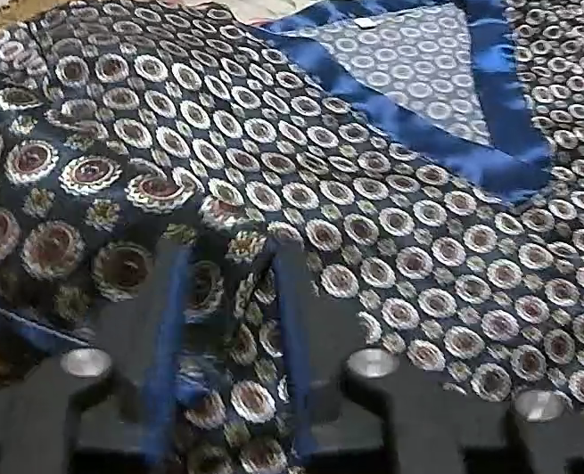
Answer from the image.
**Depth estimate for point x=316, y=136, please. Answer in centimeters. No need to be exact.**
About 30 cm.

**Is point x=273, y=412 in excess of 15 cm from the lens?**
yes

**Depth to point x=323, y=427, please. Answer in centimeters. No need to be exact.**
8 cm, roughly.

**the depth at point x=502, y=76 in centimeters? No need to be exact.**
About 36 cm from the camera.

